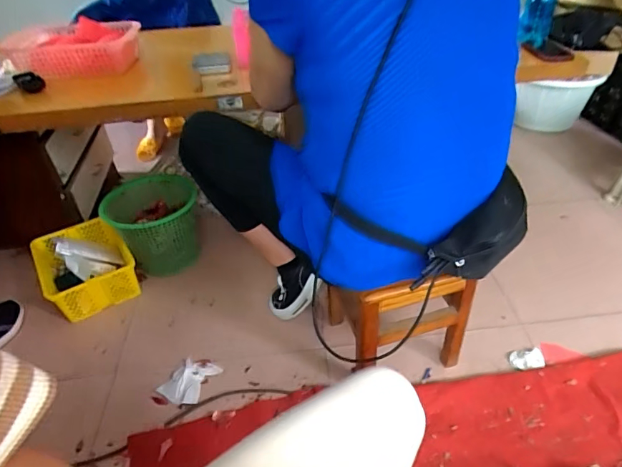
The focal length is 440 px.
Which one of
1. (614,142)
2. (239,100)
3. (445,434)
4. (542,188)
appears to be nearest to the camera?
(445,434)

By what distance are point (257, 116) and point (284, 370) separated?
34.96 inches

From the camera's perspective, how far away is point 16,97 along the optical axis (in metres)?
1.15

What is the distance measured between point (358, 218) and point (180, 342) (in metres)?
0.69

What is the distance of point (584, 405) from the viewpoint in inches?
34.33

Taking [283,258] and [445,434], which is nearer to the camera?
[445,434]

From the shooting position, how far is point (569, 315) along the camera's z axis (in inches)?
42.36

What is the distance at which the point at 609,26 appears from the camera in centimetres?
169.9

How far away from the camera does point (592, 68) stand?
5.382 ft

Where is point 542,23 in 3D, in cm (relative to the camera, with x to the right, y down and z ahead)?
(67.0, -60.5, 125.2)

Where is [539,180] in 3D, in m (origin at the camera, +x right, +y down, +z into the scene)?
(0.809, -0.187, 1.505)

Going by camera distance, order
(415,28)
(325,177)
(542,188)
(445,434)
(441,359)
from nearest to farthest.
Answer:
(415,28) → (325,177) → (445,434) → (441,359) → (542,188)

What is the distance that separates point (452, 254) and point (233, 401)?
595 millimetres

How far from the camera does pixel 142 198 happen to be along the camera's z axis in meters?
1.33

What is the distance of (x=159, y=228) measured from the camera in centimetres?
117.0

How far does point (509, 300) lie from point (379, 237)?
618 mm

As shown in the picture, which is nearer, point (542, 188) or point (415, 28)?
point (415, 28)

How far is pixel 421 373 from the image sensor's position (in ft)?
3.19

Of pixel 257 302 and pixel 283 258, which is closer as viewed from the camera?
pixel 283 258

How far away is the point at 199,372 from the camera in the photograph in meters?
1.02

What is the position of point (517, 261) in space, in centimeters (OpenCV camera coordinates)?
(60.2, 8.1, 122.7)

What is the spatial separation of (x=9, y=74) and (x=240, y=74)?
1.926ft

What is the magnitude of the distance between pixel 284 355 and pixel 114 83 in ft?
2.68
